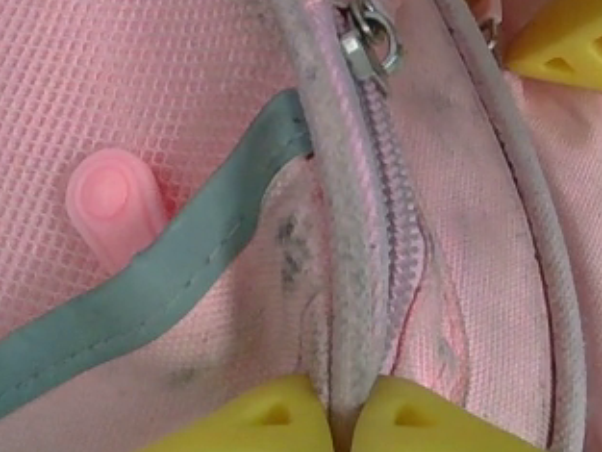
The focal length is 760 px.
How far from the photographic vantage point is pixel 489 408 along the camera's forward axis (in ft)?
0.395

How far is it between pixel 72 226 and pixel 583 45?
0.103 metres

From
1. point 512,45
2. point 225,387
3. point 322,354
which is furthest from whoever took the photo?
point 512,45

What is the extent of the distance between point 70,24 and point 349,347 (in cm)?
6.8

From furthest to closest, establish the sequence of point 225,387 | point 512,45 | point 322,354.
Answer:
point 512,45 > point 225,387 > point 322,354

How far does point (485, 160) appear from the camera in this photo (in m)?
0.133

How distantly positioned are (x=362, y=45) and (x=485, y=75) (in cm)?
4.9

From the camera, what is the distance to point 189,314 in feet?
0.364

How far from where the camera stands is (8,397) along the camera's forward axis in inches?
4.77

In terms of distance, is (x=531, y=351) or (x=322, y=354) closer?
(x=322, y=354)

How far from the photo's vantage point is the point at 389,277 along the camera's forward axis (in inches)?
3.68

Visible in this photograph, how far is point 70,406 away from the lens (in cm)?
12.0

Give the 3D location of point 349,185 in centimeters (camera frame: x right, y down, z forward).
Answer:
(0.6, -0.5, 9.0)

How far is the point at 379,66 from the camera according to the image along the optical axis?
9.9 centimetres

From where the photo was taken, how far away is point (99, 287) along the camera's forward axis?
0.113 m

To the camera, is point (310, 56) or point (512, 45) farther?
point (512, 45)

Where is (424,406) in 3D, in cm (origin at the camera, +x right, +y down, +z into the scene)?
(1.4, 2.0, 8.5)

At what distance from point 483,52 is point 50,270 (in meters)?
0.084

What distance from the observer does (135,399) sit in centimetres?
11.7

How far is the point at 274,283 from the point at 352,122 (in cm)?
2.5

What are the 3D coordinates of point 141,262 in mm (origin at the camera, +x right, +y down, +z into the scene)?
(-23, 5, 110)

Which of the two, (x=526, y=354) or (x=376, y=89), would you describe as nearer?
(x=376, y=89)

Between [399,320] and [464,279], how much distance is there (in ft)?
0.090
